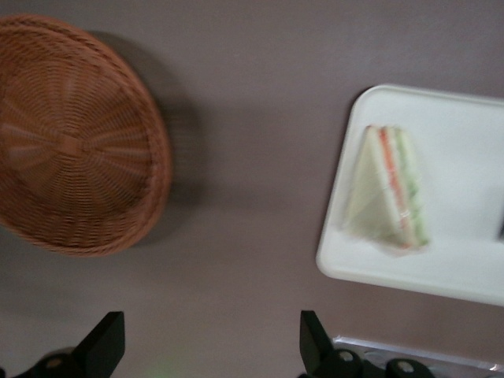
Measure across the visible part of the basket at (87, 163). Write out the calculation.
True size ≈ 27.4 cm
Opposite edges: (85, 32), (85, 255)
Size in the image = 255 − 32 = 223 px
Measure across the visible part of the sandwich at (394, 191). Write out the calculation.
True size ≈ 13.6 cm
Opposite edges: (383, 242), (407, 133)
Size in the image = √((407 − 383)² + (242 − 133)²) = 112 px
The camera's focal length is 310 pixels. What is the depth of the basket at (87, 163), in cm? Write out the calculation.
Depth = focal length × true size ÷ size in the image = 310 × 27.4 ÷ 223 = 38.1 cm
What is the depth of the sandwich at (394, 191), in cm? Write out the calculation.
Depth = focal length × true size ÷ size in the image = 310 × 13.6 ÷ 112 = 37.6 cm
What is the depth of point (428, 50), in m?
0.338
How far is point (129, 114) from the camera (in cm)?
38.6
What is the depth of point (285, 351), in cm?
50.0
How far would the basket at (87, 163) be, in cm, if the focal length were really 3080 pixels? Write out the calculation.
Depth = focal length × true size ÷ size in the image = 3080 × 27.4 ÷ 223 = 378.4 cm
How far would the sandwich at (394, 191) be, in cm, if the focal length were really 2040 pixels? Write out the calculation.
Depth = focal length × true size ÷ size in the image = 2040 × 13.6 ÷ 112 = 247.7 cm
